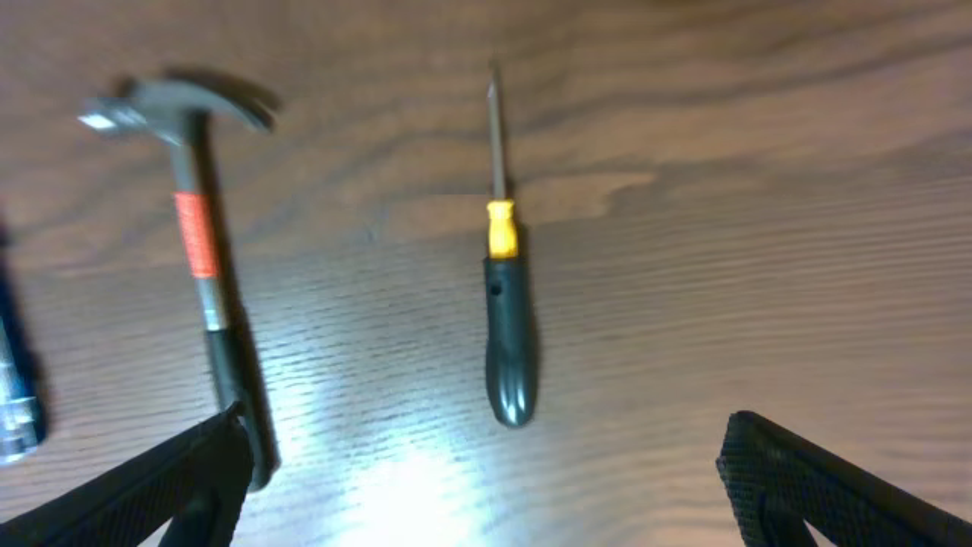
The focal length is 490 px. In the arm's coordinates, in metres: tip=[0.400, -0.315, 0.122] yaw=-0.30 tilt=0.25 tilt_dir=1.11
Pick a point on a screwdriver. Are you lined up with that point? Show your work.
Screwdriver: pixel (511, 344)
Going straight down, the gripper lands at: (471, 296)
Gap right in the picture ≈ 0.017 m
Gap up in the picture ≈ -0.017 m
Picture right, in the arm's axes = (cos(yaw), sin(yaw)) = (cos(-0.30), sin(-0.30)) = (0.955, -0.296)
Picture up, in the arm's axes = (-sin(yaw), cos(yaw)) = (0.296, 0.955)
Move = gap right * picture right + gap up * picture up = 0.017 * (0.955, -0.296) + (-0.017) * (0.296, 0.955) = (0.011, -0.021) m
Target = tip + move = (0.400, -0.315) + (0.011, -0.021) = (0.411, -0.336) m
Length of the move = sqrt(0.011^2 + (-0.021)^2) = 0.024 m
Lined up (within 0.02 m)? 0.024 >= 0.02, so no
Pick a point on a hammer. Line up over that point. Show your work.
Hammer: pixel (163, 107)
Going straight down, the gripper lands at: (471, 296)
Gap right in the picture ≈ -0.123 m
Gap up in the picture ≈ 0.079 m
Picture right, in the arm's axes = (cos(yaw), sin(yaw)) = (cos(-0.30), sin(-0.30)) = (0.955, -0.296)
Picture up, in the arm's axes = (-sin(yaw), cos(yaw)) = (0.296, 0.955)
Move = gap right * picture right + gap up * picture up = -0.123 * (0.955, -0.296) + 0.079 * (0.296, 0.955) = (-0.094, 0.112) m
Target = tip + move = (0.400, -0.315) + (-0.094, 0.112) = (0.306, -0.203) m
Length of the move = sqrt((-0.094)^2 + 0.112^2) = 0.146 m
Already lined up (within 0.02 m)? 0.146 >= 0.02, so no
